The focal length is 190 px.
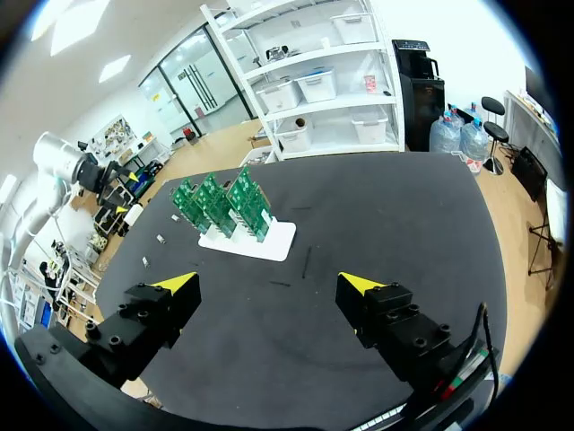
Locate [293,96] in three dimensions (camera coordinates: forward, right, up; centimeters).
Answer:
(126.4, 14.5, 86.3)

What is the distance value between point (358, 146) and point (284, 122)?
678 millimetres

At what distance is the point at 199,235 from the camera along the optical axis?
1.474 ft

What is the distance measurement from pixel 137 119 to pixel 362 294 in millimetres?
4645

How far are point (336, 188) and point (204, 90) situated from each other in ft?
12.52

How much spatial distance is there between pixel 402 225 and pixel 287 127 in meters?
1.49

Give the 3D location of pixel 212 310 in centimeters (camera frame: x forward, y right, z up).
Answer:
(29.4, -11.3, -18.3)

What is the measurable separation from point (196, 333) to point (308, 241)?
267 millimetres

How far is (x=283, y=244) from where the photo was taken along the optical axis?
334 mm

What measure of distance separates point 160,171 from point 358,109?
3841 millimetres

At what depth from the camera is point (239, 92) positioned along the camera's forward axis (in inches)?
116.58

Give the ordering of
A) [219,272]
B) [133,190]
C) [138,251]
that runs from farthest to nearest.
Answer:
[133,190] > [138,251] > [219,272]

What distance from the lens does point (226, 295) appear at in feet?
1.01

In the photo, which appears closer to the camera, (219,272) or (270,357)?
(270,357)

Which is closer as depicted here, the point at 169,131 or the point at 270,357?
the point at 270,357

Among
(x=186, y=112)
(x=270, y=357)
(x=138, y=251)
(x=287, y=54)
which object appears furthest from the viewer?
(x=186, y=112)

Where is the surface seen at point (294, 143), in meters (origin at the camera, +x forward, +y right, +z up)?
(1.589, 0.173, 0.579)

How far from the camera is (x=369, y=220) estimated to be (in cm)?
30.0

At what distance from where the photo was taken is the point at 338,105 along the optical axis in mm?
1177

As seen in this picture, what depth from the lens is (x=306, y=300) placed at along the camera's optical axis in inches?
9.98

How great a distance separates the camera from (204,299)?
0.31 m

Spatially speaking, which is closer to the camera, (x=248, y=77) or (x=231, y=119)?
(x=248, y=77)

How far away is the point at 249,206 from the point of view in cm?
28.9
